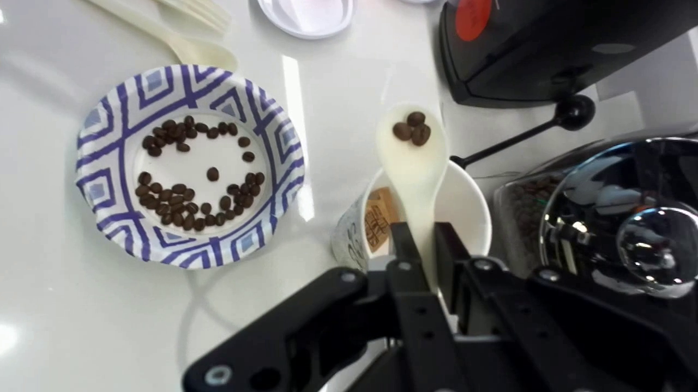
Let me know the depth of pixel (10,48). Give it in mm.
I'd estimate 294 millimetres.
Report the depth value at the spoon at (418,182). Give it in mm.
About 182 millimetres from the camera.
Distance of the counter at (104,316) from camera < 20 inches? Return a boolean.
True
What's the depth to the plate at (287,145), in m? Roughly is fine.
The camera is 0.30 metres from the plate at (287,145).
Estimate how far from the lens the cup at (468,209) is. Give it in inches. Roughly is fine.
Close to 10 inches.
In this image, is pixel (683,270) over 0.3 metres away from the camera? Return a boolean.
False
